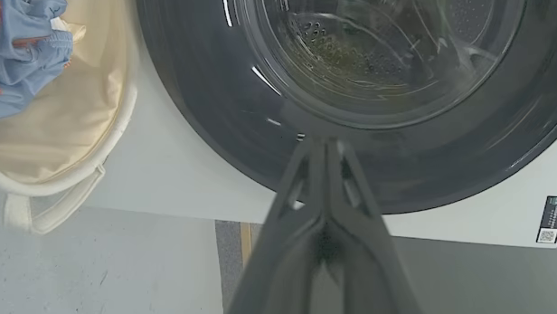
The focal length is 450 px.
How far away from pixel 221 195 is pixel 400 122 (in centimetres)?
25.7

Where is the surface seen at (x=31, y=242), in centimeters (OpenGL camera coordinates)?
(-37.1, -12.8, -73.9)

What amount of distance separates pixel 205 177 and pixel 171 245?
678mm

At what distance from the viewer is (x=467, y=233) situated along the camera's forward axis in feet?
1.64

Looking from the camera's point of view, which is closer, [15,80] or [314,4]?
[15,80]

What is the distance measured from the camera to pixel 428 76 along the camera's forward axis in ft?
1.52

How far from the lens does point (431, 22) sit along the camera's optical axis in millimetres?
443

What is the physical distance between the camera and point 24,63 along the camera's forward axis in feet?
1.14

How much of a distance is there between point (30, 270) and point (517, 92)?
735mm

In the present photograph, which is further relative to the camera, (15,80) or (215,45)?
(215,45)

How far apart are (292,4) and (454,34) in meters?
0.18

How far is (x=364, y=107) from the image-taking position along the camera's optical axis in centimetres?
49.0

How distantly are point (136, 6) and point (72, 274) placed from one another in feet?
1.85

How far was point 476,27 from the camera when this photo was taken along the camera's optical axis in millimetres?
425

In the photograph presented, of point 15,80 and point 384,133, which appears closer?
point 15,80

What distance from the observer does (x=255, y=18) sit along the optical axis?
484 millimetres

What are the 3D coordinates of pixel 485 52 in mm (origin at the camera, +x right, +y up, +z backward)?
(213, 106, -427)

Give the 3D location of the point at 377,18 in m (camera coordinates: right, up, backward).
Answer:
(0.108, 0.151, -0.465)

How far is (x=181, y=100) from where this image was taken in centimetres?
50.9

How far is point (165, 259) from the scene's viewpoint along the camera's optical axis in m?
1.20

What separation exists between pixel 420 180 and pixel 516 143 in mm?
105
